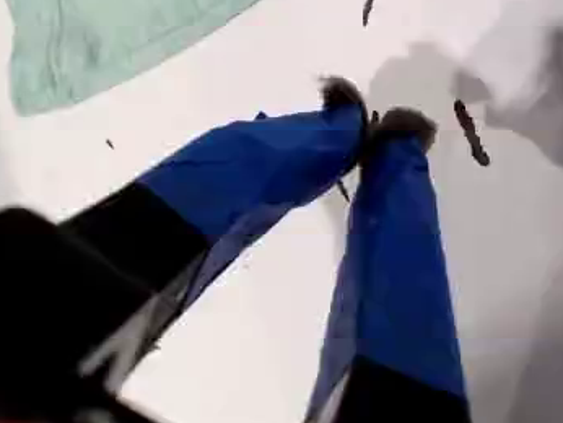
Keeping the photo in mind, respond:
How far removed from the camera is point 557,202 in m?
0.153

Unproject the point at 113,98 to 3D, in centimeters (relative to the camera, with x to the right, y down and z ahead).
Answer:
(-4.8, -3.3, 23.4)

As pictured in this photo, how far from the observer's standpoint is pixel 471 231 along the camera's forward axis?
0.167m

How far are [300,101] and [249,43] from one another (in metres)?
0.021

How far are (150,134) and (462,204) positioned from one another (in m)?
0.098

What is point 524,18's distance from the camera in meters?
0.150

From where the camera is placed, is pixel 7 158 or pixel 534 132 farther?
pixel 7 158

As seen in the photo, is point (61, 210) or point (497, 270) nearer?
point (497, 270)

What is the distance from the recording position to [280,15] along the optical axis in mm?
188

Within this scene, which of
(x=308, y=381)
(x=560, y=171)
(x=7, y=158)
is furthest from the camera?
(x=7, y=158)

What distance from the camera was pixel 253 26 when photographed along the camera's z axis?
19.5cm

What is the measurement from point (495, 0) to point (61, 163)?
0.152 m

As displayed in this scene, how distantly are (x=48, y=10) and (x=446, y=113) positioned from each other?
0.455 ft

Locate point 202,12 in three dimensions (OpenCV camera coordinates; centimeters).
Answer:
(-2.0, -5.1, 20.5)

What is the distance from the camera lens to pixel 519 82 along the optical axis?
15.3 centimetres

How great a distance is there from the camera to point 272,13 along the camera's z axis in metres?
0.190

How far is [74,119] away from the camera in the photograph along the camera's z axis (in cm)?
24.8

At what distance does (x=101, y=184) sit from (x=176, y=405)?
0.227 ft

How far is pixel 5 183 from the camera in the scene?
0.910 ft

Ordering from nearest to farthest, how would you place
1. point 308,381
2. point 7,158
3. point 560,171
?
point 560,171
point 308,381
point 7,158

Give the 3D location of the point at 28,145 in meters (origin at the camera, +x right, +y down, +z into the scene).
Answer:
(-0.080, -0.021, 0.265)
